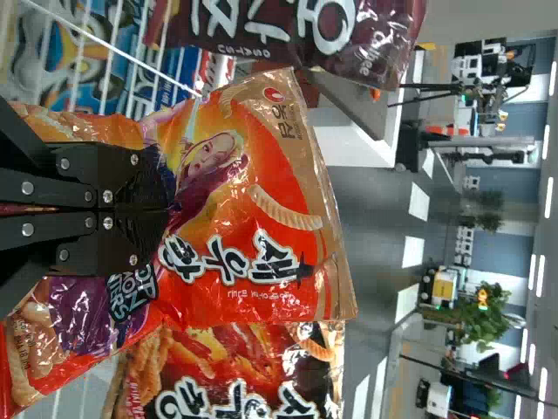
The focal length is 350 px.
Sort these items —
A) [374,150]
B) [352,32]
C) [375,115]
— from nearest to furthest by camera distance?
[352,32] < [375,115] < [374,150]

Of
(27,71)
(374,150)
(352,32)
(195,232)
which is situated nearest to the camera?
(195,232)

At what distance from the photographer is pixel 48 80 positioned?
372 mm

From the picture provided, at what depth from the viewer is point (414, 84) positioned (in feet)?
6.859

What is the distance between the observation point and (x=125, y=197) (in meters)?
0.142

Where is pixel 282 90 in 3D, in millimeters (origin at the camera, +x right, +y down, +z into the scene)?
(-1, -77, 226)

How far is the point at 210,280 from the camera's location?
18.6 cm

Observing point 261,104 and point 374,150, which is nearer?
point 261,104

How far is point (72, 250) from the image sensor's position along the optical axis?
0.116 metres

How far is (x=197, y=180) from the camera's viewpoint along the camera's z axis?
0.198 m

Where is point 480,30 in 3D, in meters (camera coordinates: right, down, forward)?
(1.083, -0.968, 1.862)

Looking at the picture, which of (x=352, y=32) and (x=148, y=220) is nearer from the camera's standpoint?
(x=148, y=220)

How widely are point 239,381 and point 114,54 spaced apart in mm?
346

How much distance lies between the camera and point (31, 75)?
1.229 ft

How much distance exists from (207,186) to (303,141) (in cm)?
6.4

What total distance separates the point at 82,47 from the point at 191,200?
11.73 inches

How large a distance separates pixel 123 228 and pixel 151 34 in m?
0.297

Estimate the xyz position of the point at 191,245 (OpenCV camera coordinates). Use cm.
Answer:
(-4.8, 2.0, 18.2)

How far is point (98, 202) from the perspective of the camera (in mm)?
123

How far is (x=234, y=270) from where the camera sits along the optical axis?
185 mm

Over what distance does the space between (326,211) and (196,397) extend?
0.190 m

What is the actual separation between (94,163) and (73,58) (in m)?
0.333

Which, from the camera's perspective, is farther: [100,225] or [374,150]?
[374,150]
